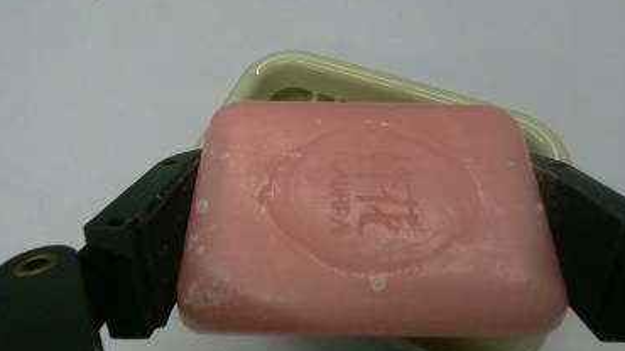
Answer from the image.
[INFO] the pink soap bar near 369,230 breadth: 0.05 meters.
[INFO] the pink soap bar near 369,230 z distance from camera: 0.07 meters.
